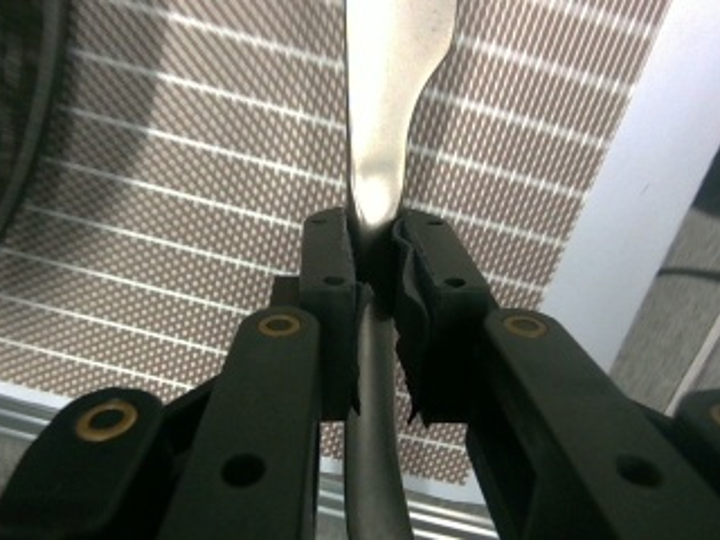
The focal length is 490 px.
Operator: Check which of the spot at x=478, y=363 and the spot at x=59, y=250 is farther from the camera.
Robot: the spot at x=59, y=250
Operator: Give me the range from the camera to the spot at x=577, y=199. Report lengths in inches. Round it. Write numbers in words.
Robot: five inches
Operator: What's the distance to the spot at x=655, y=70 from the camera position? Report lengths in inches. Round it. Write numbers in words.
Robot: five inches
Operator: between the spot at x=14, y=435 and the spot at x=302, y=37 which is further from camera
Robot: the spot at x=14, y=435
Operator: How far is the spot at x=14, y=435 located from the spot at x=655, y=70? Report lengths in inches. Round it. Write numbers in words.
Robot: eight inches
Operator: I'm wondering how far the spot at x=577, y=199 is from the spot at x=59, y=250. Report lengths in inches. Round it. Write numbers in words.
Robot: five inches
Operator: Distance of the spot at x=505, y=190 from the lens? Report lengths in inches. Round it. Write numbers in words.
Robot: five inches
